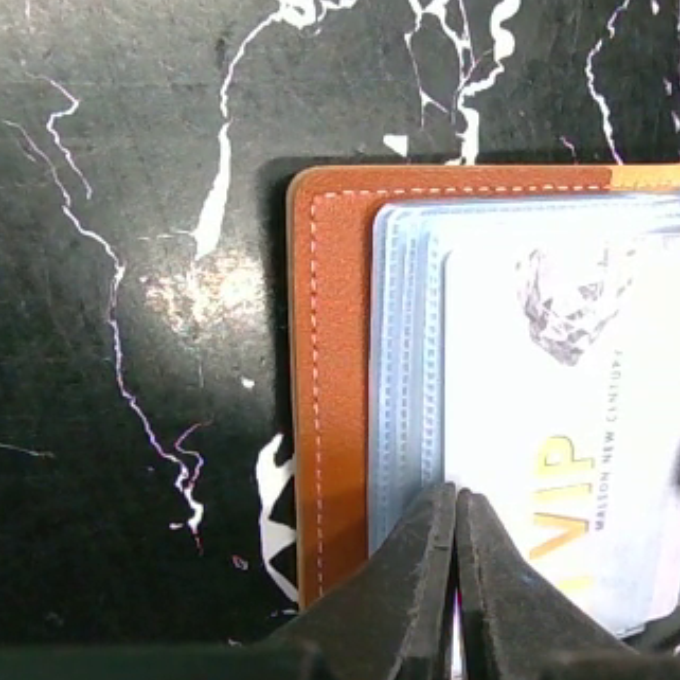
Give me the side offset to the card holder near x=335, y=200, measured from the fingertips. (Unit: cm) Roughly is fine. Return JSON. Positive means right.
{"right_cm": -2}

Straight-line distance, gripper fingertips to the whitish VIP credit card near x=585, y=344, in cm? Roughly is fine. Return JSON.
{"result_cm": 4}

